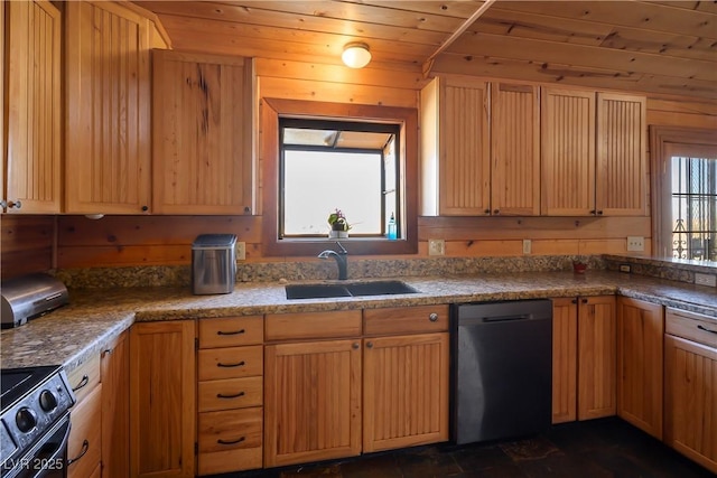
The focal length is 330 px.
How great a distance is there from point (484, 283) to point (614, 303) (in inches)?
29.6

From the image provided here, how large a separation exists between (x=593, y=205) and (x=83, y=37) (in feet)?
10.0

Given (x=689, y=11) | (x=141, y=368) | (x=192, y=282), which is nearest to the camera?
(x=141, y=368)

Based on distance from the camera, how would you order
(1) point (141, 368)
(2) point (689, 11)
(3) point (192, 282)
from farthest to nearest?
(2) point (689, 11) → (3) point (192, 282) → (1) point (141, 368)

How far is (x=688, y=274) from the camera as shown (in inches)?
81.3

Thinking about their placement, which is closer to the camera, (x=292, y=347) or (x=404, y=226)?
(x=292, y=347)

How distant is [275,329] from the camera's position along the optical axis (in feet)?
5.16

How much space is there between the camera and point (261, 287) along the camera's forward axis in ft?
6.37

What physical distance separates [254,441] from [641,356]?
207 centimetres

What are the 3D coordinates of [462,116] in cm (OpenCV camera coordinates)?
(66, -78, 212)

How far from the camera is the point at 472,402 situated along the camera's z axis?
5.74 ft

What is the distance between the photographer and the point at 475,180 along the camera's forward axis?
2.15 metres

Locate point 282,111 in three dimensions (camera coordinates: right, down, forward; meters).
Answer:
(-0.49, -0.82, 2.16)

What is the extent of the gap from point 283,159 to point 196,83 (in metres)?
0.71

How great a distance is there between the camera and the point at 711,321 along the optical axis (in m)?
1.52

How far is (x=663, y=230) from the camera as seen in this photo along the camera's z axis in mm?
2824

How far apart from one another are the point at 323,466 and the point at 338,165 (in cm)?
186

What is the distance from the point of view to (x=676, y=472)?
1646mm

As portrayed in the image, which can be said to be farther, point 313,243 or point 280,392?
point 313,243

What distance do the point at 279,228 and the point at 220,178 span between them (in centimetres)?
59

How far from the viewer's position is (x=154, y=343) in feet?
4.82

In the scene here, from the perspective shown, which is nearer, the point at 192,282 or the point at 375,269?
the point at 192,282

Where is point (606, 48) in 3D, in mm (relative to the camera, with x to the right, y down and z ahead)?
(1765, -1354, 2375)
